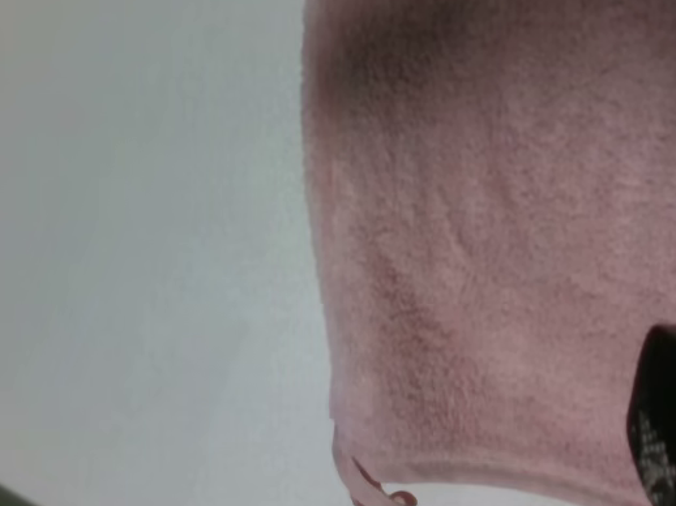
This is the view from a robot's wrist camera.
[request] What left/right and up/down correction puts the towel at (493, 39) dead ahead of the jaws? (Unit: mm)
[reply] 44 right, then 42 up
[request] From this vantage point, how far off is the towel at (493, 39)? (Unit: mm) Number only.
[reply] 168
